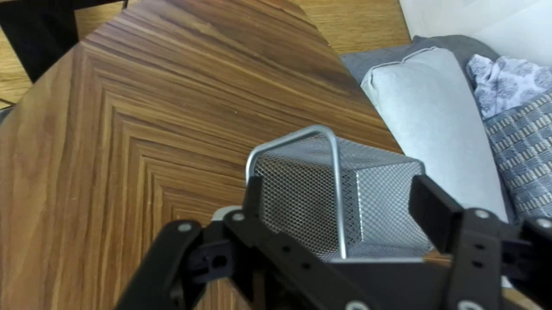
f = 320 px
Who's closer to the camera, the surface at (249, 88) or the surface at (527, 132)? Use a full sentence.
=> In the comparison between the surface at (249, 88) and the surface at (527, 132), the closer to the camera is the surface at (249, 88).
Guess how far the surface at (182, 146) is from the lens. I need it in inches. A rough figure will do. Use a full sentence.
=> Along the camera's viewing axis, the surface at (182, 146) is 9 in out.
What's the range from the camera to the surface at (409, 125) in inches? A rough figure will do. Use a full sentence.
=> The camera sees the surface at (409, 125) at a depth of 25 in.
Which is closer to the camera if you compare the surface at (286, 63) and the surface at (401, 32)? Use a full sentence.
=> Comparing the surface at (286, 63) and the surface at (401, 32), the smaller distance from the camera belongs to the surface at (286, 63).
Find the depth of the surface at (389, 141). I need it in inches. A rough figure will do. Use a full sentence.
=> Along the camera's viewing axis, the surface at (389, 141) is 13 in out.
